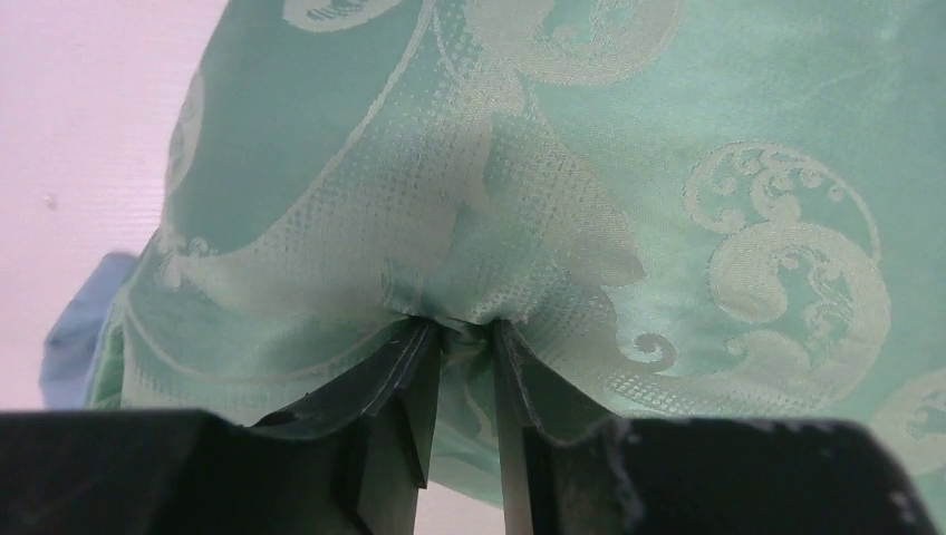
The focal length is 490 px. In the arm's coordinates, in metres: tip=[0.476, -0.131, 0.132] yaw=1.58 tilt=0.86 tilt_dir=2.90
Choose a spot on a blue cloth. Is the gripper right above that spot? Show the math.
Blue cloth: at (70, 342)
Where the gripper would land: (464, 326)
Gap right in the image: about -0.157 m
Gap up in the image: about -0.021 m
Image right, in the arm's axes = (cos(yaw), sin(yaw)) = (cos(1.58), sin(1.58)) = (-0.009, 1.000)
Image up, in the arm's axes = (-sin(yaw), cos(yaw)) = (-1.000, -0.009)
Move = gap right * image right + gap up * image up = -0.157 * (-0.009, 1.000) + (-0.021) * (-1.000, -0.009) = (0.022, -0.157) m
Target = tip + move = (0.476, -0.131) + (0.022, -0.157) = (0.498, -0.288) m
Distance to move = sqrt(0.022^2 + (-0.157)^2) = 0.159 m
Lined up (within 0.02 m)? 0.159 >= 0.02, so no
